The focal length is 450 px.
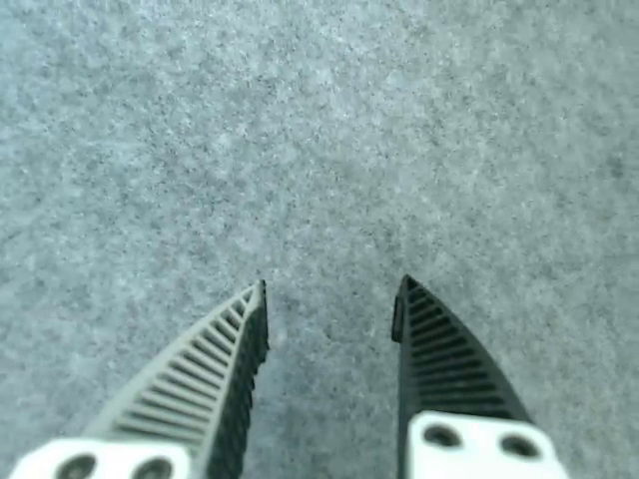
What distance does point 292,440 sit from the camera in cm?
13.9

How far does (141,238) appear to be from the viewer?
135 millimetres

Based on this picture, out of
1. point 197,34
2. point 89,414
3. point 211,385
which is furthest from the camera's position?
point 197,34

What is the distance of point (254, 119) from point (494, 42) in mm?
102

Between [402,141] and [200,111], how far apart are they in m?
0.071

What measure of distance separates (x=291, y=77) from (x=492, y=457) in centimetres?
12.8

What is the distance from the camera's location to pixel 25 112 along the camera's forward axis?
0.131 metres

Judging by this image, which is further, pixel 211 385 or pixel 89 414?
pixel 89 414

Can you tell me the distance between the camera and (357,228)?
0.153m

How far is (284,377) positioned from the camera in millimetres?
140

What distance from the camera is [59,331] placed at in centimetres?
12.6

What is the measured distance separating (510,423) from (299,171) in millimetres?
100

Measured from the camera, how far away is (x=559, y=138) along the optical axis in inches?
7.09

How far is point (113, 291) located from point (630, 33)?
0.770 feet

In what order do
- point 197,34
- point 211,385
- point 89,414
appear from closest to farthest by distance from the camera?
1. point 211,385
2. point 89,414
3. point 197,34

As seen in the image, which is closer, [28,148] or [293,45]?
[28,148]

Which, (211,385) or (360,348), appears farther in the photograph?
(360,348)

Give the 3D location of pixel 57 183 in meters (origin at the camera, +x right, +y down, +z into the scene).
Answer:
(-0.075, -0.017, 0.130)

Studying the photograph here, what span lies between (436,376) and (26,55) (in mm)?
144

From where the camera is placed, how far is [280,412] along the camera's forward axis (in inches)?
5.46

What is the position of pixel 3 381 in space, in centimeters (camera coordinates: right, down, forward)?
(-8.5, 3.8, 12.1)

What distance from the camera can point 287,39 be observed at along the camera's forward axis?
155mm

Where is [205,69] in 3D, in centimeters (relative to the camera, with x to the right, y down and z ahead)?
(-3.7, -5.6, 14.6)
